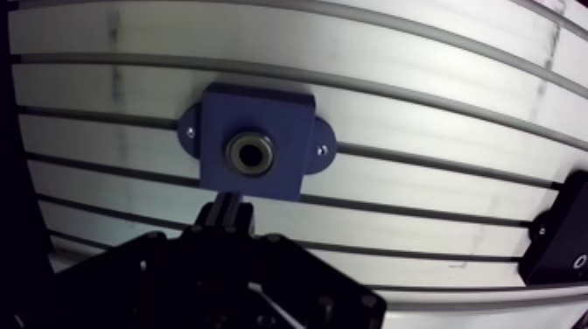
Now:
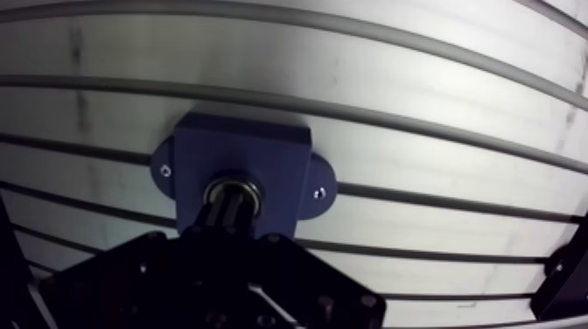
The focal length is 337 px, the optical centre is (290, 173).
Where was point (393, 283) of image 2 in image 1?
[389, 238]
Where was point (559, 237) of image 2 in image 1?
[541, 202]
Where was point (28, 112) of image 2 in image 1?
[63, 86]
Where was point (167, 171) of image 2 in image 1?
[192, 133]
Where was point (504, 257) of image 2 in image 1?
[490, 219]
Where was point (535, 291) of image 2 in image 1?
[521, 256]
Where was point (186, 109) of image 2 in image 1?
[210, 80]
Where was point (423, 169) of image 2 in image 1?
[411, 132]
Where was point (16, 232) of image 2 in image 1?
[40, 202]
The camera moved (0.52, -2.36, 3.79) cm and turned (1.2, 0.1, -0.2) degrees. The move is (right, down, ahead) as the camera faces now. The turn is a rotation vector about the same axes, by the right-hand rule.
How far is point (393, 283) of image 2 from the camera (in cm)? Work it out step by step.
Same point in image 1: (389, 238)
Lens distortion: too large to triangulate
Depth by eye ≈ 25.7 cm
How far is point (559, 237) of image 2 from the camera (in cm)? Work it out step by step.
Same point in image 1: (541, 202)
Lens distortion: too large to triangulate
Depth by eye ≈ 23.5 cm
